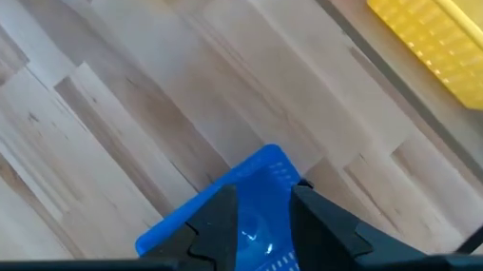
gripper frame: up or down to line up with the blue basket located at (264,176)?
down
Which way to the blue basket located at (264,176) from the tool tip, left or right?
right
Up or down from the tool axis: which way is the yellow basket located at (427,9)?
up
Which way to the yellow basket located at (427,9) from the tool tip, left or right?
right
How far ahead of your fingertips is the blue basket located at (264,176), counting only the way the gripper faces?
19.5 cm
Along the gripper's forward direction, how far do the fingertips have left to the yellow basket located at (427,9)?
5.8 cm
